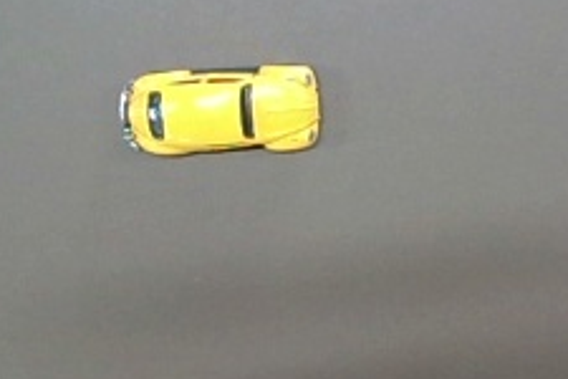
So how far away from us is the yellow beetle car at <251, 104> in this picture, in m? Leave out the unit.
0.536
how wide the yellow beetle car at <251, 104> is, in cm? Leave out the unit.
4.5
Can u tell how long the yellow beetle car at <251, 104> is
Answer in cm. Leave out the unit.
11.2
